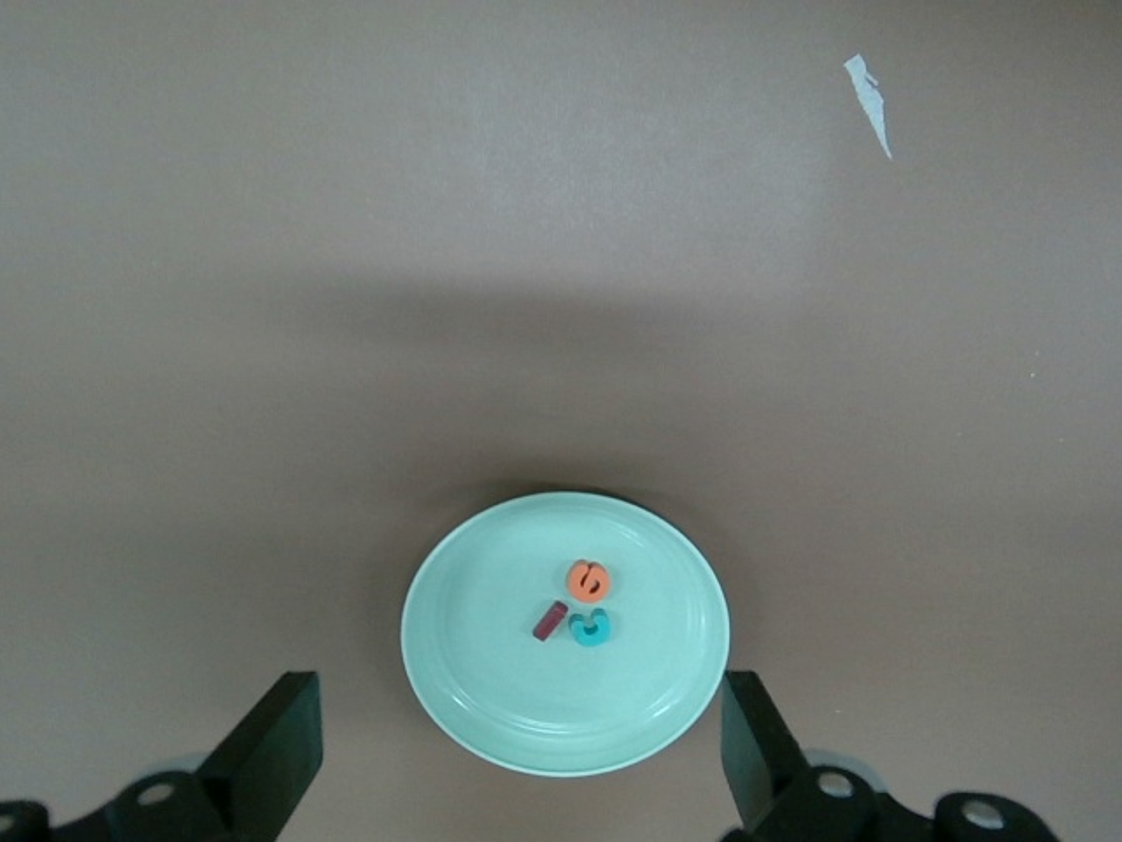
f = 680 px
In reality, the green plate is 20 centimetres wide.
